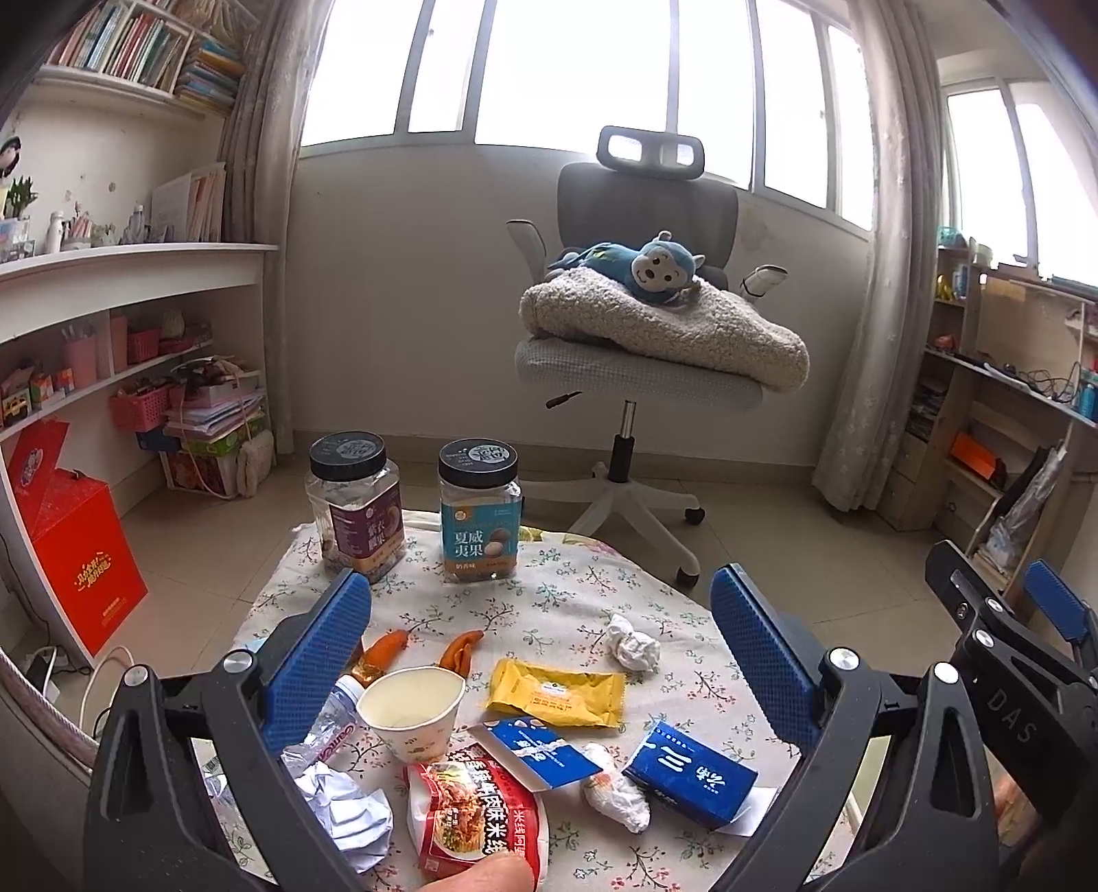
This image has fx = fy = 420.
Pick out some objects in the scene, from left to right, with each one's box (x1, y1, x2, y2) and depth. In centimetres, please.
plastic jar: [305, 432, 406, 583], 43.7 cm
white paper cup: [357, 666, 466, 764], 27.8 cm
plastic jar: [439, 438, 522, 583], 46.4 cm
blue box: [469, 717, 601, 793], 24.9 cm
yellow snack packet: [486, 659, 625, 728], 35.3 cm
gray office chair: [506, 127, 786, 588], 101.4 cm
blue plush toy: [548, 231, 705, 305], 70.1 cm
crumpled white paper: [579, 743, 651, 834], 23.9 cm
crumpled white paper: [606, 614, 660, 672], 39.4 cm
blue box: [623, 722, 758, 830], 23.3 cm

